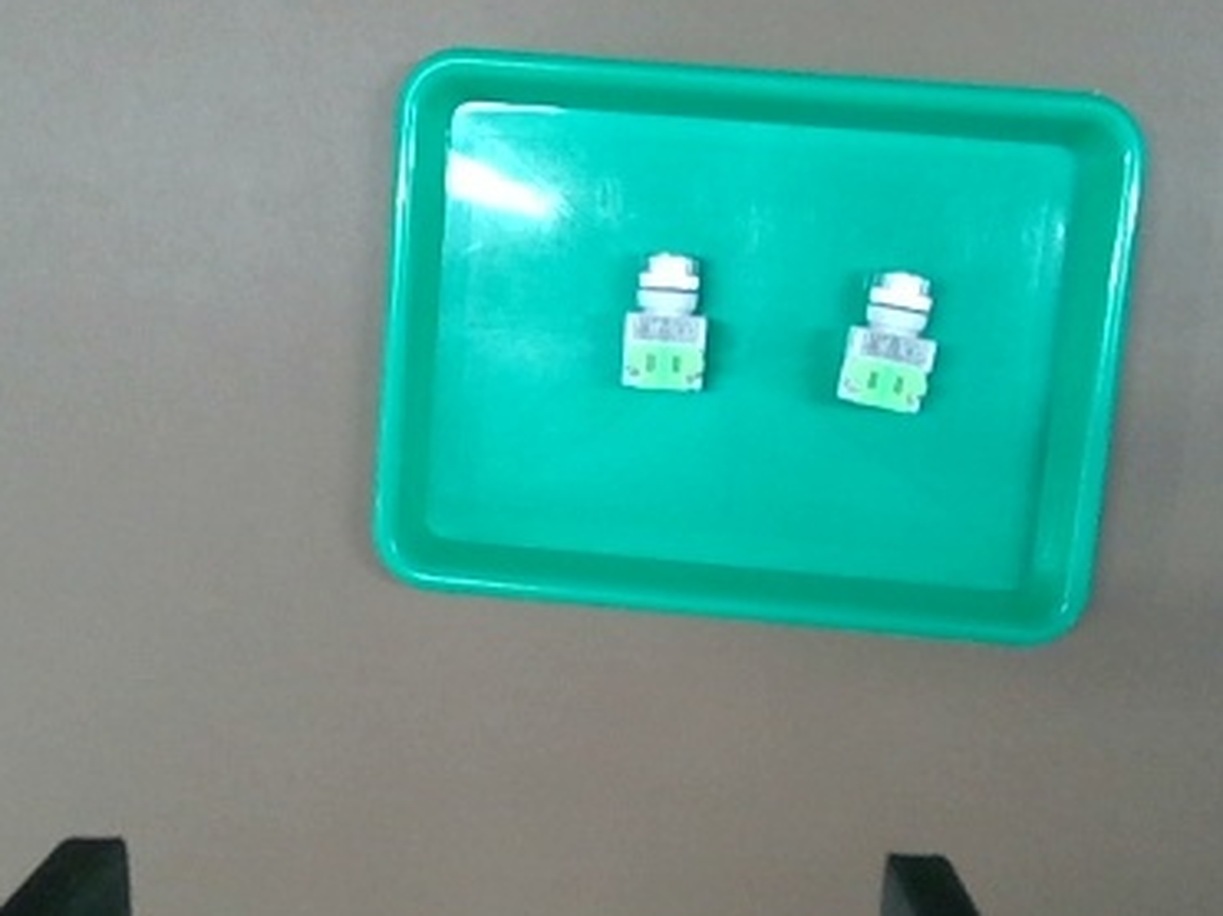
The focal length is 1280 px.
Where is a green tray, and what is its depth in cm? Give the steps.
Location: (756, 495)
Opposite edges: (390, 317), (1116, 373)
Apparent span = √((1116 − 390)² + (373 − 317)²) = 728 px
Physical span ≈ 33.6 cm
Distance from the camera = focal length × physical span / apparent span = 1280 × 33.6 / 728 = 59.1 cm
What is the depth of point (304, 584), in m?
0.64
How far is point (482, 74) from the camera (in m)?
0.59
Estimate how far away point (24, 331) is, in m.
0.64
